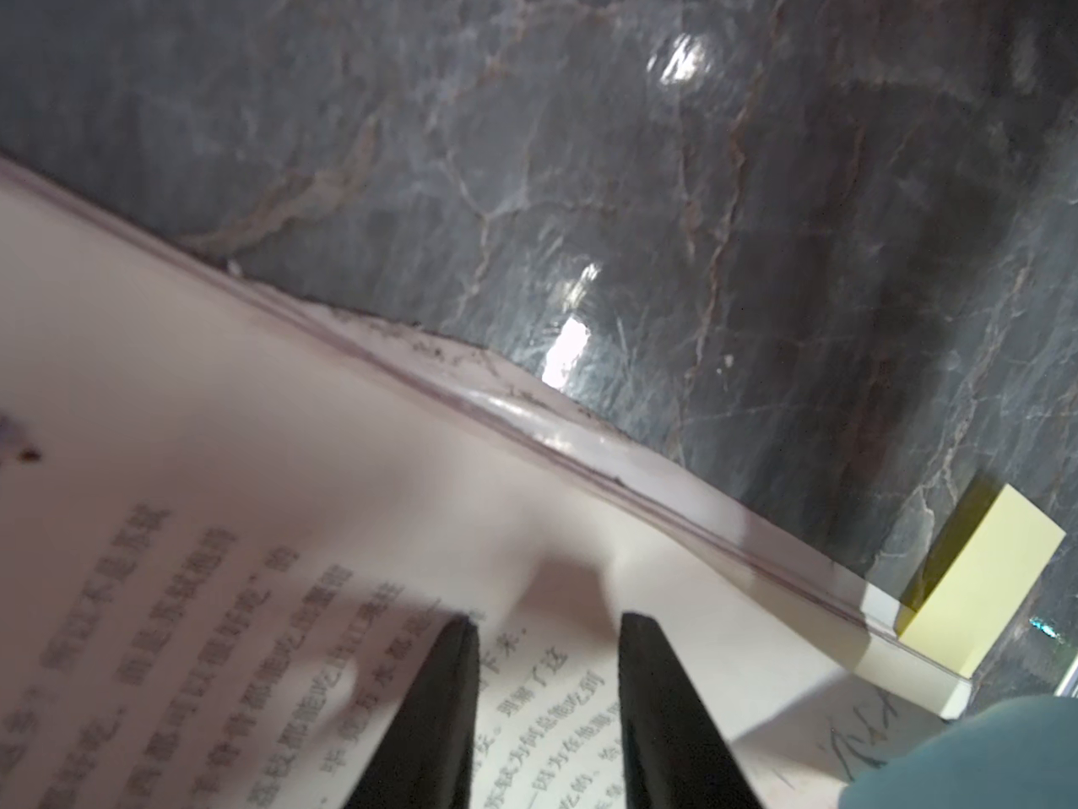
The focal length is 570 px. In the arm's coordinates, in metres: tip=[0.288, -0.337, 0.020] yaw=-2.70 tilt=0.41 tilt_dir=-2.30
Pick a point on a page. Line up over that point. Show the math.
Page: at (119, 544)
Where the gripper would land: (550, 643)
Gap right in the image ≈ -0.056 m
Gap up in the image ≈ 0.032 m
Image right, in the arm's axes = (cos(yaw), sin(yaw)) = (cos(-2.70), sin(-2.70)) = (-0.904, -0.427)
Image up, in the arm's axes = (-sin(yaw), cos(yaw)) = (0.427, -0.904)
Move = gap right · image right + gap up · image up = -0.056 · (-0.904, -0.427) + 0.032 · (0.427, -0.904) = (0.064, -0.005) m
Goal = tip + move = (0.288, -0.337) + (0.064, -0.005) = (0.352, -0.342) m
Distance to move = √(0.064² + (-0.005)²) = 0.064 m
Lined up already (within 0.02 m)? 0.064 ≥ 0.02, so no
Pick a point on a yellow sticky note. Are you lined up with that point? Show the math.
Yellow sticky note: at (997, 544)
Where the gripper would land: (550, 643)
Gap right in the image ≈ 0.140 m
Gap up in the image ≈ -0.029 m (as if seen from straight overhead; perspective puts the point's pixel above the landing spot)
Image right, in the arm's axes = (cos(yaw), sin(yaw)) = (cos(-2.70), sin(-2.70)) = (-0.904, -0.427)
Image up, in the arm's axes = (-sin(yaw), cos(yaw)) = (0.427, -0.904)
Move = gap right · image right + gap up · image up = 0.140 · (-0.904, -0.427) + (-0.029) · (0.427, -0.904) = (-0.139, -0.034) m
Goal = tip + move = (0.288, -0.337) + (-0.139, -0.034) = (0.149, -0.371) m
Distance to move = √((-0.139)² + (-0.034)²) = 0.143 m
Lined up (within 0.02 m)? 0.143 ≥ 0.02, so no
